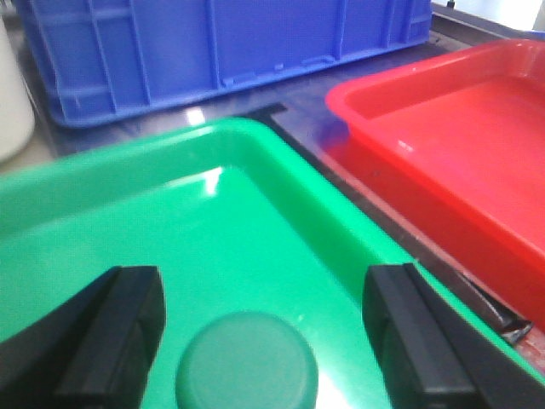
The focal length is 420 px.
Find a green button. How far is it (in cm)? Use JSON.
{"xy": [249, 361], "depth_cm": 11.4}
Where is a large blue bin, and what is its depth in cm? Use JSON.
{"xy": [116, 59], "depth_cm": 33.5}
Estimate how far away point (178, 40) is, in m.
0.351
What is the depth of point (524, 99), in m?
0.382
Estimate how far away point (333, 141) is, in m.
0.337
